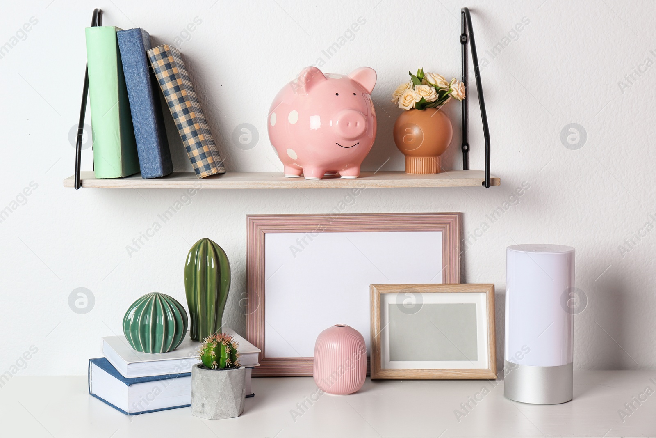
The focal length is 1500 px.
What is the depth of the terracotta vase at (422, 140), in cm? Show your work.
Edge pixels: (426, 108), (426, 173)
Real span ≈ 9.7 cm
Span in pixels = 173 - 108 = 65 px
Distance from the camera = focal length × real span / span in pixels = 1500 × 9.7 / 65 = 223.8 cm
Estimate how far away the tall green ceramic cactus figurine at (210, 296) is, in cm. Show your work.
Edge pixels: (202, 238), (202, 340)
Real span ≈ 15.2 cm
Span in pixels = 340 - 238 = 102 px
Distance from the camera = focal length × real span / span in pixels = 1500 × 15.2 / 102 = 223.5 cm
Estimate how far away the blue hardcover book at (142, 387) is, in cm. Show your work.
Edge pixels: (88, 381), (190, 399)
Real span ≈ 14.9 cm
Span in pixels = √((190 - 88)² + (399 - 381)²) = 104 px
Distance from the camera = focal length × real span / span in pixels = 1500 × 14.9 / 104 = 214.9 cm
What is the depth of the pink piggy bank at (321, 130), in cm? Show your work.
Edge pixels: (314, 66), (314, 179)
Real span ≈ 16.3 cm
Span in pixels = 179 - 66 = 113 px
Distance from the camera = focal length × real span / span in pixels = 1500 × 16.3 / 113 = 216.4 cm
